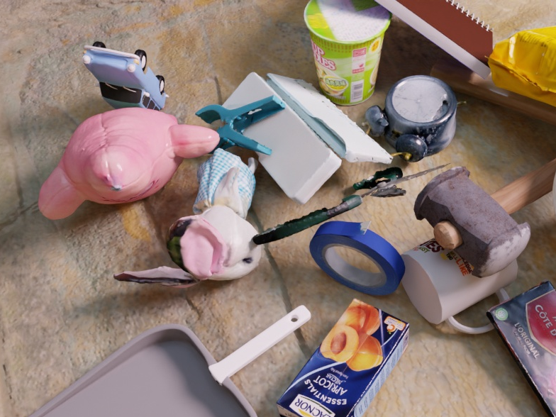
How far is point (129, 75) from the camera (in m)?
0.69
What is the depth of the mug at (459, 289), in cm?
63.4
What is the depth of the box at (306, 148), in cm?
73.0
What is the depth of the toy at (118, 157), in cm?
65.2
